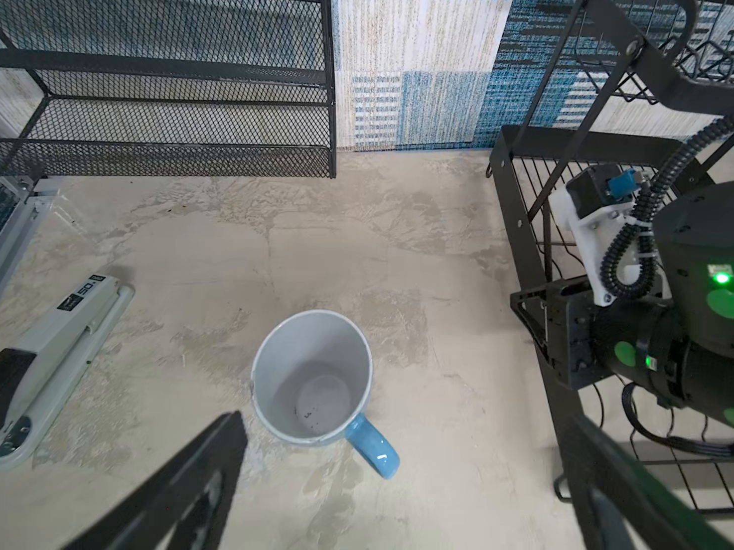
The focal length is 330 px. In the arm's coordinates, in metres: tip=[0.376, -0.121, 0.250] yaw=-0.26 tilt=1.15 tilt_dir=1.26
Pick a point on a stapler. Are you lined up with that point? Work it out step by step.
Stapler: at (41, 360)
Going straight down, the gripper lands at: (374, 495)
Error right in the image: about -0.272 m
Error up in the image: about 0.080 m
Image right, in the arm's axes = (cos(yaw), sin(yaw)) = (cos(-0.26), sin(-0.26)) = (0.966, -0.257)
Image up, in the arm's axes = (-sin(yaw), cos(yaw)) = (0.257, 0.966)
Move = error right * image right + error up * image up = -0.272 * (0.966, -0.257) + 0.080 * (0.257, 0.966) = (-0.242, 0.147) m
New position = tip + move = (0.376, -0.121) + (-0.242, 0.147) = (0.134, 0.026) m
Length of the move = sqrt((-0.242)^2 + 0.147^2) = 0.283 m
Lined up (within 0.02 m)? 0.283 >= 0.02, so no
